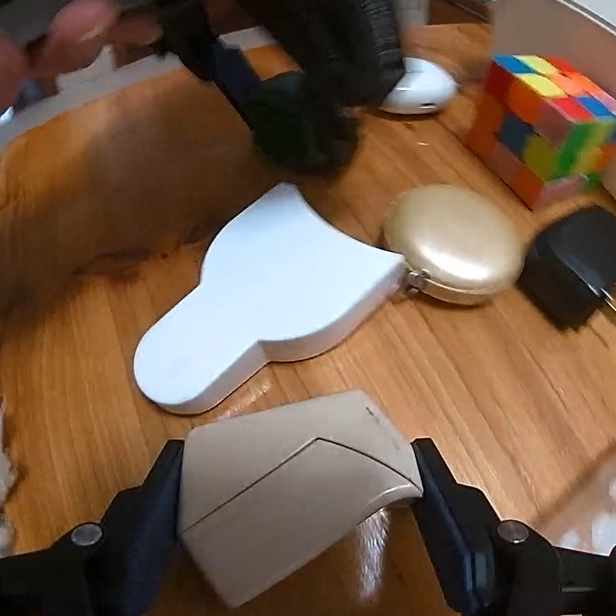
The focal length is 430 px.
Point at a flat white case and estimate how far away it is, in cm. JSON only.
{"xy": [274, 290], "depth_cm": 12.9}
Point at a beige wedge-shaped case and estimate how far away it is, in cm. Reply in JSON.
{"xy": [295, 514], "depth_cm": 9.1}
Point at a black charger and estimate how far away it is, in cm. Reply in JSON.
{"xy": [578, 266], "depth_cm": 12.9}
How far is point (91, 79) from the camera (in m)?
1.594
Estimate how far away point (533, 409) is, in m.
0.129
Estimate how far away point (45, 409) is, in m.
0.133
